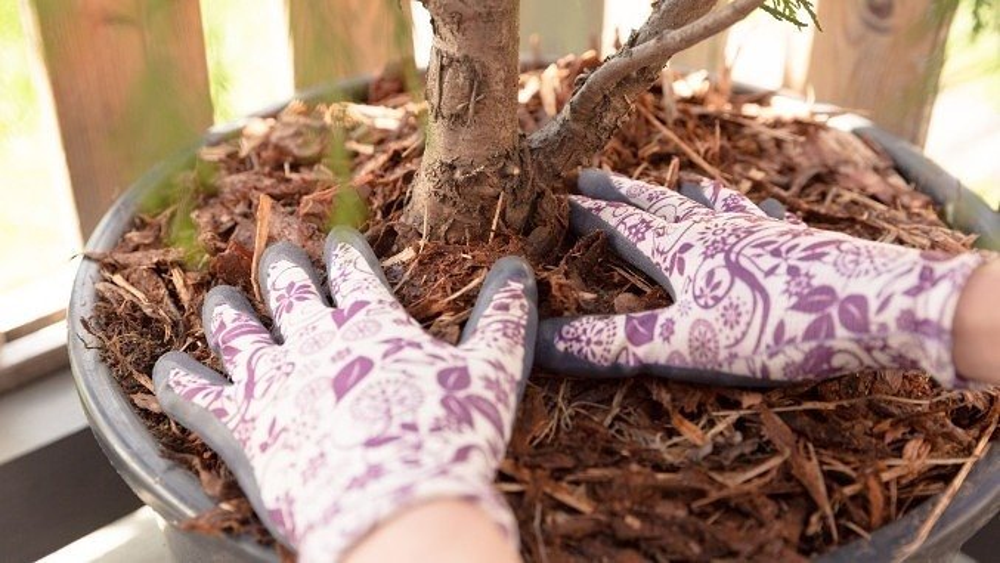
The floral patterned glove located at (752, 294) has a width of 9.3 cm.
Measured in 3D, the distance from the glove cuff located at (938, 314) to the floral patterned glove located at (752, 294) is 9.7 cm.
The glove cuff located at (938, 314) sits 75.1 cm from the camera.
